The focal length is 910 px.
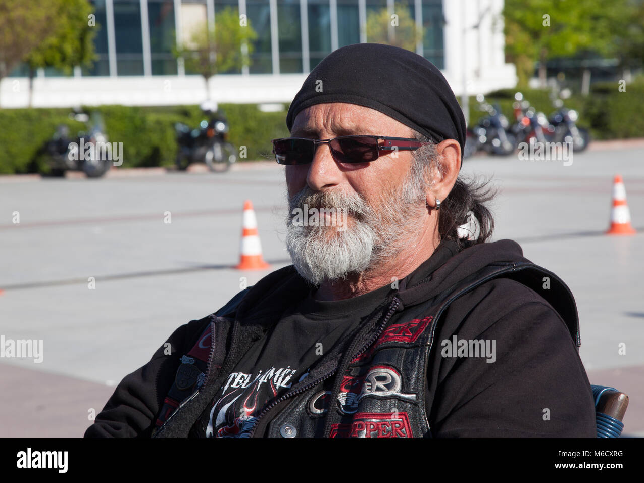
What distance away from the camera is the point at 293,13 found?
4340 cm

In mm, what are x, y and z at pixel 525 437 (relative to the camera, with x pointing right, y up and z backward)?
(388, -373, -1734)

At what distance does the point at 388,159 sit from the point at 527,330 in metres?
0.66

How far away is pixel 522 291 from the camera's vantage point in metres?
2.01

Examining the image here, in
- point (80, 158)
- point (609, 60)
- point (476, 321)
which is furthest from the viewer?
point (609, 60)

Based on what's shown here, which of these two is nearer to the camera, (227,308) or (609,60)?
(227,308)

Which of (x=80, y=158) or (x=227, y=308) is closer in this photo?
(x=227, y=308)

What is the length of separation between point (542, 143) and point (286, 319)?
85.2 feet

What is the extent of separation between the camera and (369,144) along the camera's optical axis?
2293mm

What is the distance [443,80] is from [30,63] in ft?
106

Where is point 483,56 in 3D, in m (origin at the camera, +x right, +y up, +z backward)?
(8.71, 9.95, -48.99)

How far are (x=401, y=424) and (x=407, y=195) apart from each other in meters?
0.73

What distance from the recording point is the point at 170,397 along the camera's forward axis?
2.38 metres

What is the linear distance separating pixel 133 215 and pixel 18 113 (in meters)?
13.0

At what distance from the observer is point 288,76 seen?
144ft

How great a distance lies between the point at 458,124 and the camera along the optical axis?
244 centimetres

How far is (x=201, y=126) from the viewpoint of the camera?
79.8ft

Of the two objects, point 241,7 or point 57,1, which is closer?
point 57,1

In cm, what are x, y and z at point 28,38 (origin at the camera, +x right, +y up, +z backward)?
(-899, 623, -2782)

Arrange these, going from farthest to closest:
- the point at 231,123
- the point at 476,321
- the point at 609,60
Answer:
the point at 609,60 > the point at 231,123 > the point at 476,321

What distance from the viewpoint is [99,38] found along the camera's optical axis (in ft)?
132

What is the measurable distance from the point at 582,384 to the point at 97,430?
132 cm

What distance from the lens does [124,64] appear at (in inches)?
1623
